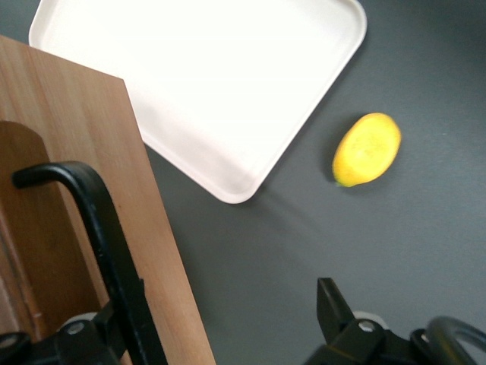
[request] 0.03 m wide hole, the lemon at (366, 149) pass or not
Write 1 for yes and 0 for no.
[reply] 0
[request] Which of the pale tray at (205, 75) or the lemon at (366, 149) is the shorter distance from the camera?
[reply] Looks like the lemon.
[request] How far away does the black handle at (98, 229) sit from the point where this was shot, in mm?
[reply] About 110 mm from the camera.
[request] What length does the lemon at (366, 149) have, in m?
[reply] It measures roughly 0.088 m.
